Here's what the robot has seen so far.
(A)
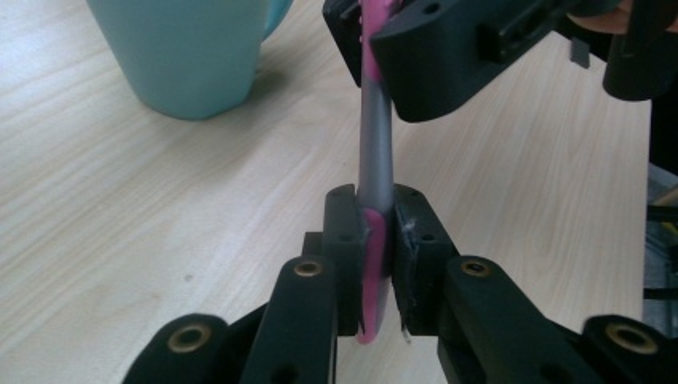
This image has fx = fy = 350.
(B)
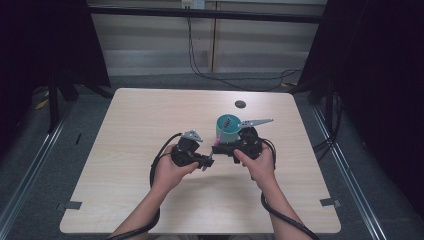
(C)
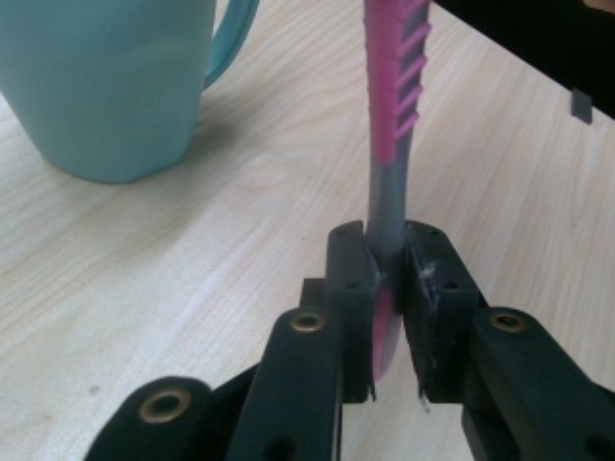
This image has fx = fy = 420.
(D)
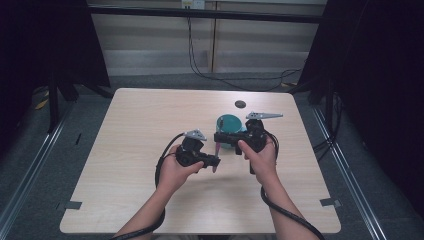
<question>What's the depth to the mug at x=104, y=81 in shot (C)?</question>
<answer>14.8 centimetres</answer>
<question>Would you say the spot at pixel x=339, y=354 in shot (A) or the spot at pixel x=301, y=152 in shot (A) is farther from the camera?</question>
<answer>the spot at pixel x=301, y=152 in shot (A)</answer>
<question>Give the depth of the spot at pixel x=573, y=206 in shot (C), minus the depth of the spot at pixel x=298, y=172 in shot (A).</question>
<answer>8.1 centimetres</answer>
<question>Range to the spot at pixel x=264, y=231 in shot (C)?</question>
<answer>21.0 centimetres</answer>
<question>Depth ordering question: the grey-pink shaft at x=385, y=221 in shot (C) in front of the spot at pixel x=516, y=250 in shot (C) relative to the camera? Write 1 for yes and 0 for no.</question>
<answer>1</answer>
